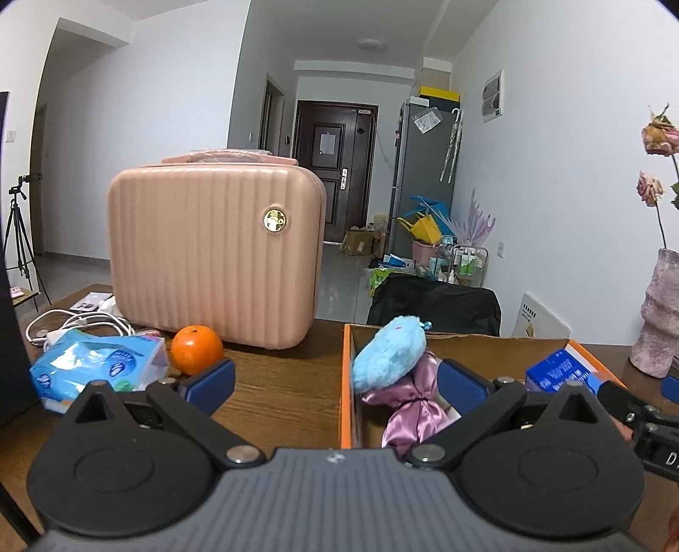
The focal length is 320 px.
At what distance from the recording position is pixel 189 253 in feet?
1.190

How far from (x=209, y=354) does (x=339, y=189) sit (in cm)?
446.0

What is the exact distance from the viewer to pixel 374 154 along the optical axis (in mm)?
4326

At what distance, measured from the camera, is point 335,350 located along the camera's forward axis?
1.443 ft

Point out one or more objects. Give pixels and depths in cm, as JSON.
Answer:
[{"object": "pink satin bow", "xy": [413, 403], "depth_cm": 26.1}, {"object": "light blue plush toy", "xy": [388, 354], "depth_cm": 26.2}, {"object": "orange cardboard box", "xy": [347, 374], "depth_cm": 26.4}, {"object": "pink suitcase", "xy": [213, 251], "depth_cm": 36.1}, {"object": "blue tissue pack", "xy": [559, 374], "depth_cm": 23.5}]

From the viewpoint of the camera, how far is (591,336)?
0.833 meters

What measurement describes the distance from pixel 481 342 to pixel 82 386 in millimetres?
445

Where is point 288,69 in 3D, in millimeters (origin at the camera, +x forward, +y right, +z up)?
(3470, -639, 2843)

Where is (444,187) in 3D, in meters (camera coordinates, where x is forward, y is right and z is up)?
(2.759, 1.009, 0.899)

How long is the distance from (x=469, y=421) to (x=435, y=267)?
2322mm

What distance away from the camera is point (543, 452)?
51mm

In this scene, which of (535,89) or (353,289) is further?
(353,289)

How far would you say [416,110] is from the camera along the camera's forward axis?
2540 millimetres

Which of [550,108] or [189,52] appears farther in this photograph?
[189,52]

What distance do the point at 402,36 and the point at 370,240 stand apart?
2.628 meters

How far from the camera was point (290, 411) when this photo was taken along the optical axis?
0.310m

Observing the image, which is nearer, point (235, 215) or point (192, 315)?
point (235, 215)

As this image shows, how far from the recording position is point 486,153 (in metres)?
1.961
